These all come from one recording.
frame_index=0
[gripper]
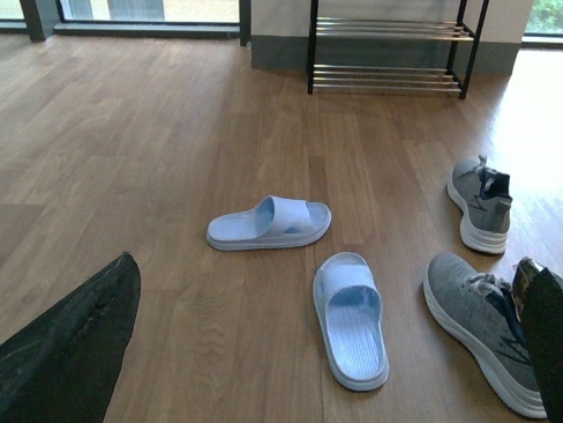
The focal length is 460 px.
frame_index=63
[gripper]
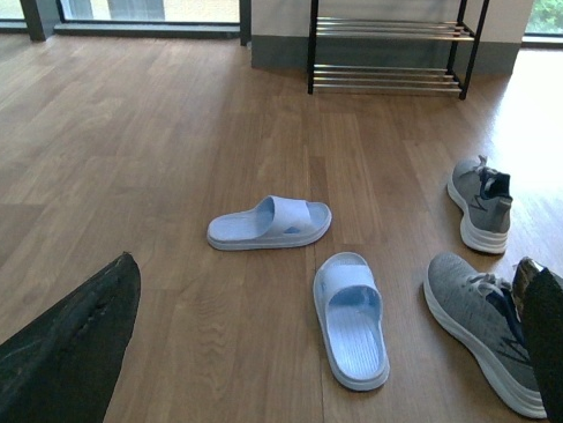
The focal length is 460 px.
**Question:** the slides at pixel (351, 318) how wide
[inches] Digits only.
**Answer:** 3.5

